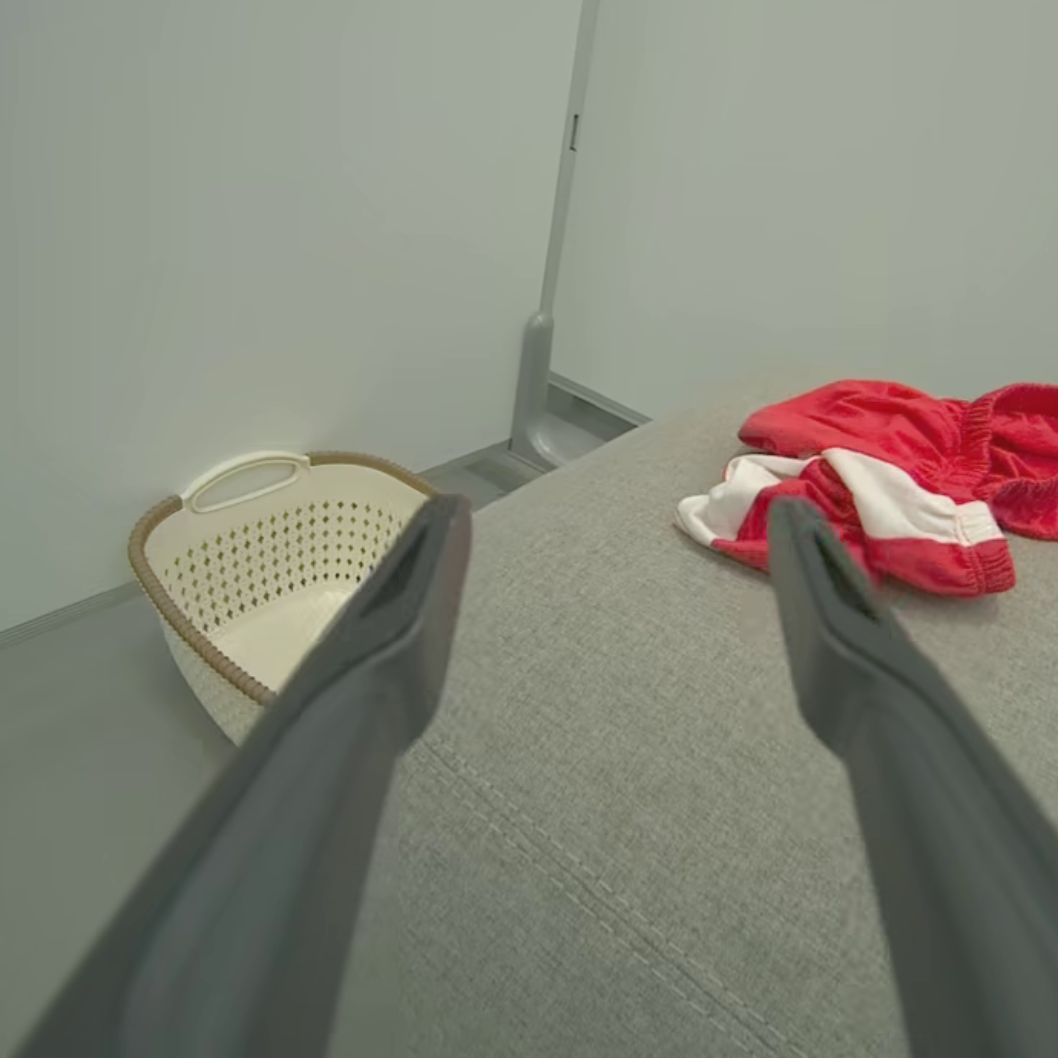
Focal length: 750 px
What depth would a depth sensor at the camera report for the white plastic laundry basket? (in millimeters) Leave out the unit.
681
